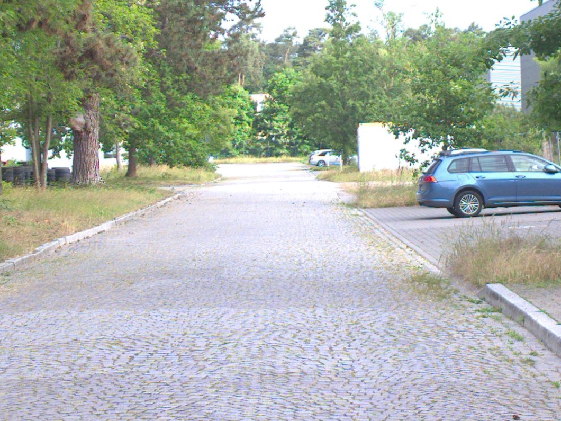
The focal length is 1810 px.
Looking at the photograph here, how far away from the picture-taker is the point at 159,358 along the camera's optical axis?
1349 cm

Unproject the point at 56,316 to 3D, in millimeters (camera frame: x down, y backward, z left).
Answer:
(991, -17095, 2107)

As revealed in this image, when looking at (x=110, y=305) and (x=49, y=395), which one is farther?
(x=110, y=305)

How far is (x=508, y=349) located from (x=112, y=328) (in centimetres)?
356

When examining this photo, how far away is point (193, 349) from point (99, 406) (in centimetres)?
297

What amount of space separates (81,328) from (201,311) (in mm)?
1752

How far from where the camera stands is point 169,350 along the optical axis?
13896 millimetres

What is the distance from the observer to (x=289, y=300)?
18.7 meters

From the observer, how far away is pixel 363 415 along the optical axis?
1073 centimetres

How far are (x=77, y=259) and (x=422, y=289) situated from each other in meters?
8.79

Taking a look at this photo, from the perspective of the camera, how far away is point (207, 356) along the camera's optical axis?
44.5ft

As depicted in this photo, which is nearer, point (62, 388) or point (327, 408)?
point (327, 408)

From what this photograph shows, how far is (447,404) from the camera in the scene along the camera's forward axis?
1122 cm

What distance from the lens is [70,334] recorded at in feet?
50.6

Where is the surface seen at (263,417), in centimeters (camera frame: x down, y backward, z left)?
(119, -1055, 10)

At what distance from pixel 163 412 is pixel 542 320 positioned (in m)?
5.82

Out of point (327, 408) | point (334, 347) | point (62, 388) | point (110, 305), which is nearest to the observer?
point (327, 408)

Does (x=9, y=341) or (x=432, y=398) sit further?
(x=9, y=341)

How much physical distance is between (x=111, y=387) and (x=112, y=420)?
1428mm

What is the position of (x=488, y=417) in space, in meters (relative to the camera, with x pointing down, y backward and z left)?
(1.21, -10.69, -1.22)

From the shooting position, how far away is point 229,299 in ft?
61.3

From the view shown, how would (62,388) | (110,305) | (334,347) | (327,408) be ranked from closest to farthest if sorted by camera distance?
1. (327,408)
2. (62,388)
3. (334,347)
4. (110,305)

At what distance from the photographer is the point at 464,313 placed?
17.2 m
